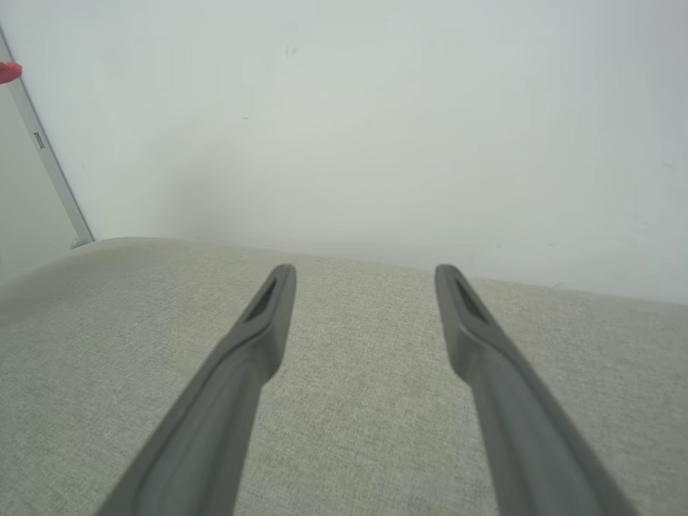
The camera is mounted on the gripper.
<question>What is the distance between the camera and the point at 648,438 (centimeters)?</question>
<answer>Approximately 19.4 centimeters.</answer>
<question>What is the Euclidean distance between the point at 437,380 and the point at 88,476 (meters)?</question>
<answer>I'd say 0.234 meters.</answer>
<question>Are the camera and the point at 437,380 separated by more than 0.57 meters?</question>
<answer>No.</answer>
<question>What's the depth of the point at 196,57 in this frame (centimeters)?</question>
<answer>Approximately 57.1 centimeters.</answer>
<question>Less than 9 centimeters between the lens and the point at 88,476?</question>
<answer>No.</answer>
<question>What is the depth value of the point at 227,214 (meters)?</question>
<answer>I'd say 0.704 meters.</answer>
